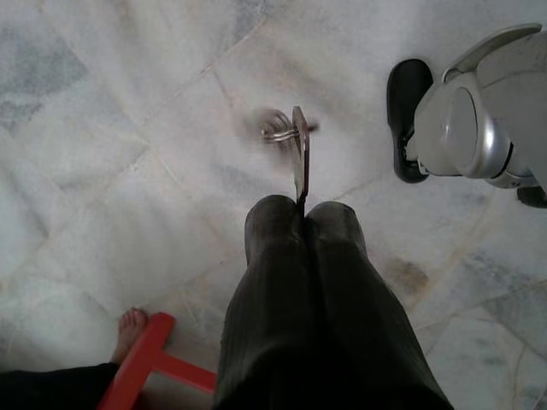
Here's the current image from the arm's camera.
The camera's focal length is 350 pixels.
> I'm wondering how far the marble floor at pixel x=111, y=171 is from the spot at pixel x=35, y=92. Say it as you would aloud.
Twenty-three centimetres.
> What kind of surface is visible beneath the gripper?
The surface is a pale grey, marble-like tiled floor.
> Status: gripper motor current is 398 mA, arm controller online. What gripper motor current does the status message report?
398 mA
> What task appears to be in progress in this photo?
The gripper appears to be holding or moving a flat, thin item with metal rings attached.
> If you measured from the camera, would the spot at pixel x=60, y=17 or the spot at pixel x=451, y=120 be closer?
The spot at pixel x=451, y=120.
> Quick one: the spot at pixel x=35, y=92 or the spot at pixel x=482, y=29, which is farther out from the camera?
The spot at pixel x=35, y=92.
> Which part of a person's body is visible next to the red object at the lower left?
Foot
